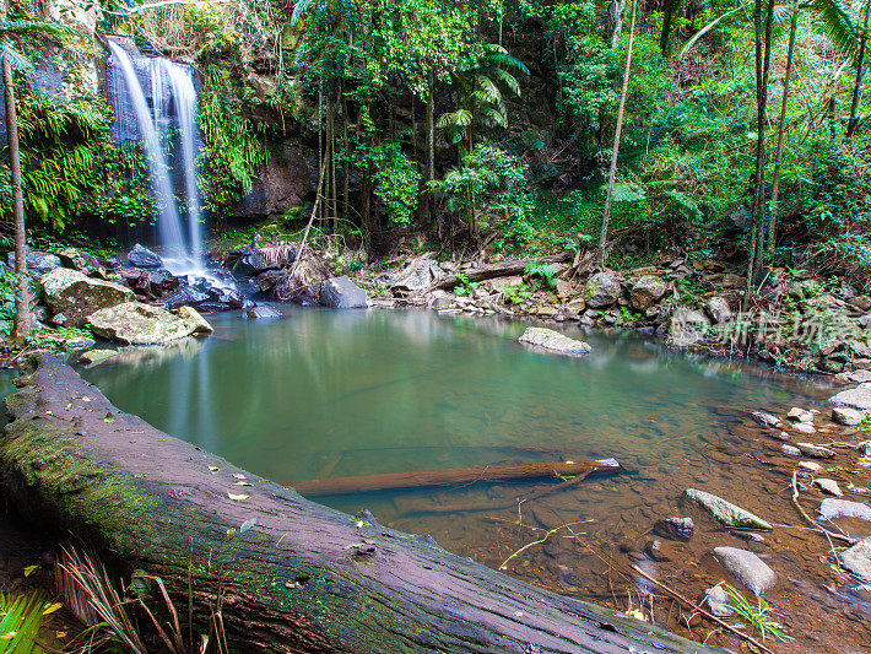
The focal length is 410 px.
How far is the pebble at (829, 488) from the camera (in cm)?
276.6
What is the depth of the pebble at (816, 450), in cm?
326.6
